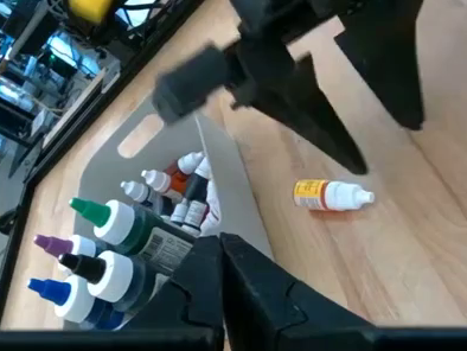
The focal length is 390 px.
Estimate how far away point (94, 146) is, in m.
0.63
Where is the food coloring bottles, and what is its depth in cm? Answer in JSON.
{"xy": [141, 227], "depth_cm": 24.7}
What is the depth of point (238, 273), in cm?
7.9
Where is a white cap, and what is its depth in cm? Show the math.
Location: (333, 197)
Endpoints: (324, 196), (373, 196)
Size in the image = 373 - 324 = 49 px
Actual size ≈ 2.7 cm
Distance = focal length · actual size / size in the image = 390 · 2.7 / 49 = 21.5 cm
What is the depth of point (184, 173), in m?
0.36
